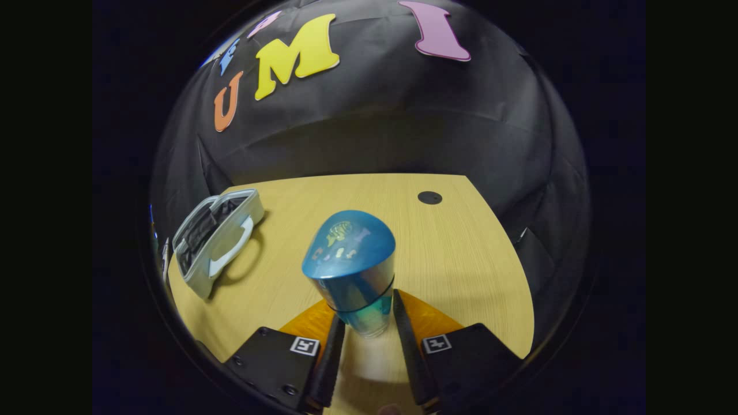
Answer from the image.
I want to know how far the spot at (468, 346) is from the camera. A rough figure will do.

about 6 centimeters

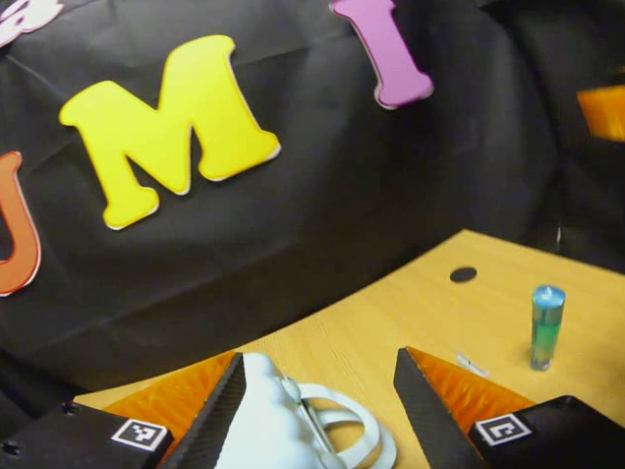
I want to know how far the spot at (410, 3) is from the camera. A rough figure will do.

about 48 centimeters

